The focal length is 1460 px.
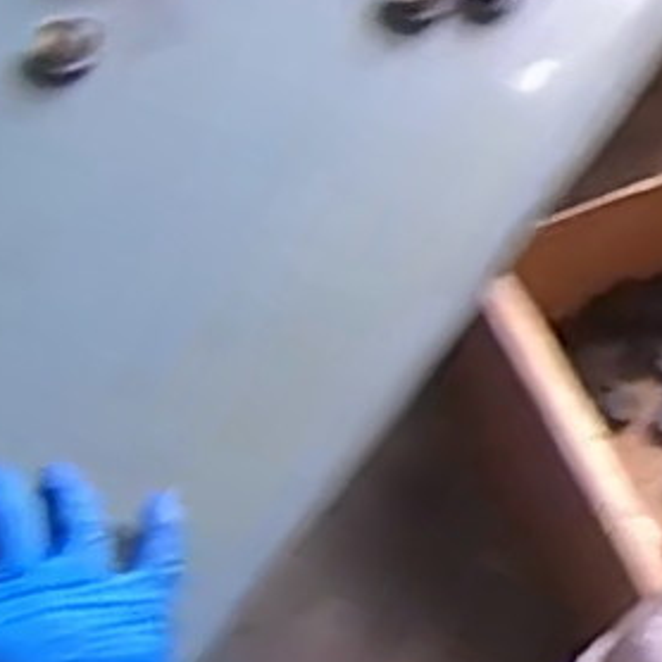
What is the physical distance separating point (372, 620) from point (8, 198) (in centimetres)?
69.8

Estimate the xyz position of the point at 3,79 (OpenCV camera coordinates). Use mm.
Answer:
(-154, -118, 691)

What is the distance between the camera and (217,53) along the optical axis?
0.68 meters

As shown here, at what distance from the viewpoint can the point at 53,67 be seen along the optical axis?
688mm

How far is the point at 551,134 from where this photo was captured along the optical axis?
658 mm

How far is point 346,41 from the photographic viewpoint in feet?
2.24

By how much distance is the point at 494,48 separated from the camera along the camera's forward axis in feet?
2.25

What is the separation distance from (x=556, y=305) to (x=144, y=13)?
26.89 inches

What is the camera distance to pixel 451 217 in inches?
24.36

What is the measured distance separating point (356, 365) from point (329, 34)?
6.76 inches

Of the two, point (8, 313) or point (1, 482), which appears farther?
point (8, 313)

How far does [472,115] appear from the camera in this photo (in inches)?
25.83

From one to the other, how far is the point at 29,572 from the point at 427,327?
19.8cm

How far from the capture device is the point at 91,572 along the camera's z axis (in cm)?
52.0

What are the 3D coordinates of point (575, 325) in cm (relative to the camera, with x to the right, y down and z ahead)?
(22.4, -0.6, 133.5)

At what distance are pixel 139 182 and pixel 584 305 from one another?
29.50 inches

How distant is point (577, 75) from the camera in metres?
0.68

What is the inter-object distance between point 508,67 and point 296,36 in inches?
3.97

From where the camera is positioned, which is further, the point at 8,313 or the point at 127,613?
the point at 8,313

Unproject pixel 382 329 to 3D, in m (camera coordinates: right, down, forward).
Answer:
(0.021, -0.001, 0.613)
